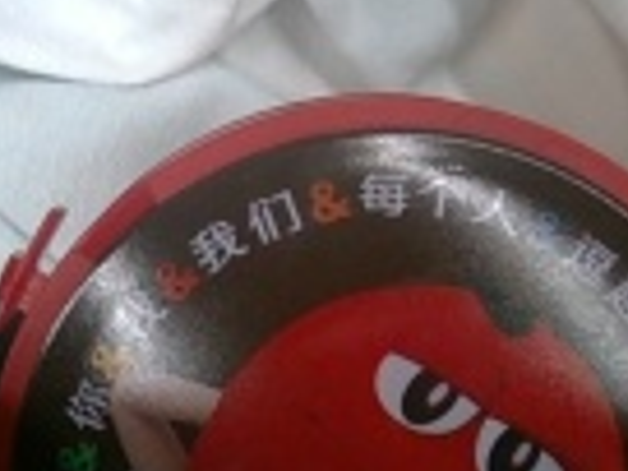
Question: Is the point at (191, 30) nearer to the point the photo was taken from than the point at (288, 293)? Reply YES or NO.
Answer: NO

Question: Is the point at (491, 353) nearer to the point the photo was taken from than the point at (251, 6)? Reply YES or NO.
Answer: YES

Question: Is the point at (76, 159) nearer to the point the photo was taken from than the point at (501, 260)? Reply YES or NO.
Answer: NO

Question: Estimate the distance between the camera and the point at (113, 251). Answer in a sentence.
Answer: The distance between the camera and the point at (113, 251) comes out to 6.5 centimeters.

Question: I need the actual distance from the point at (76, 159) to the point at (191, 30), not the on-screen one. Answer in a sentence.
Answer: The straight-line distance between the point at (76, 159) and the point at (191, 30) is 2.9 centimeters.

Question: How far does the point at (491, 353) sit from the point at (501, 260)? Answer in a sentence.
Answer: The point at (501, 260) and the point at (491, 353) sit about 0.6 centimeters from each other.

